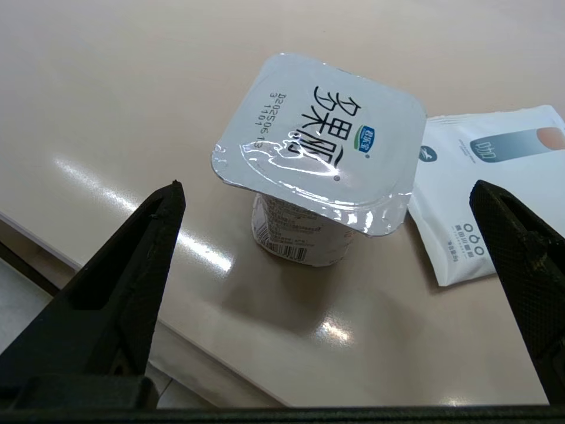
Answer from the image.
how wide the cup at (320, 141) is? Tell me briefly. The cup at (320, 141) has a width of 6.2 centimetres.
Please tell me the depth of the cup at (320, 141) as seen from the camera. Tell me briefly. Measured from the camera, the cup at (320, 141) is 12.0 centimetres away.
